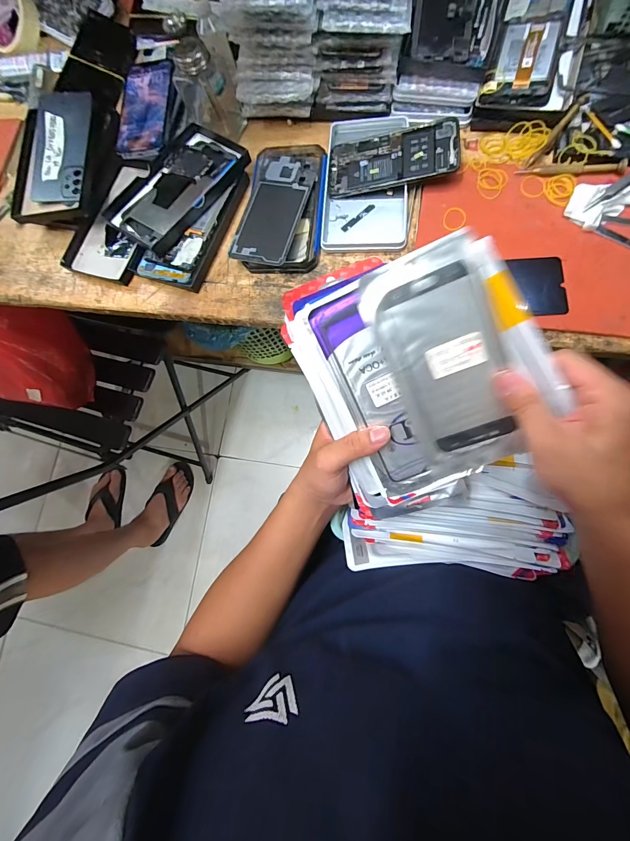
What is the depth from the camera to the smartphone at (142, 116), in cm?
45.2
